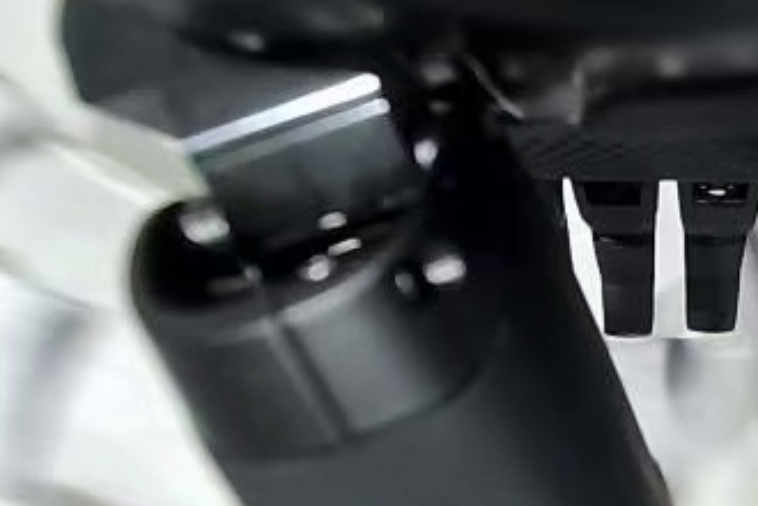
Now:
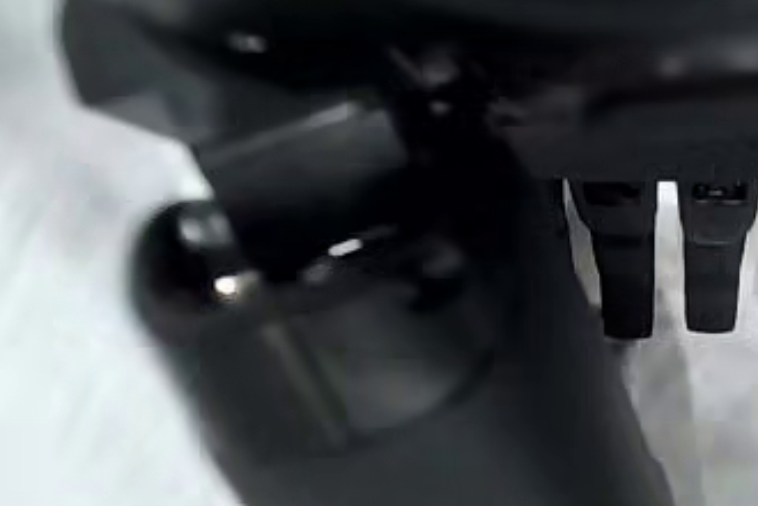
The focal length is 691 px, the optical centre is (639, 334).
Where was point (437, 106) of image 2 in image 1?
on the gripper
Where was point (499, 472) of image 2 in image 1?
on the gripper
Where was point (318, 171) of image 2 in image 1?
on the gripper
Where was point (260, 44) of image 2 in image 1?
on the gripper
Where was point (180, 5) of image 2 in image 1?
on the gripper
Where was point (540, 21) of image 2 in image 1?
on the gripper
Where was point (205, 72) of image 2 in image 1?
on the gripper
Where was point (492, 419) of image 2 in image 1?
on the gripper
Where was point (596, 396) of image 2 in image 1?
on the gripper
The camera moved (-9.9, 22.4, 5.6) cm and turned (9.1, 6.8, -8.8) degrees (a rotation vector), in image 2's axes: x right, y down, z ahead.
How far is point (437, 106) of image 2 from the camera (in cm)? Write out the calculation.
In image 1: it moves with the camera, so can't triangulate
Depth ≈ 6.0 cm
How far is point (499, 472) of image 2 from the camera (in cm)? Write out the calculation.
In image 1: it moves with the camera, so can't triangulate
Depth ≈ 6.9 cm
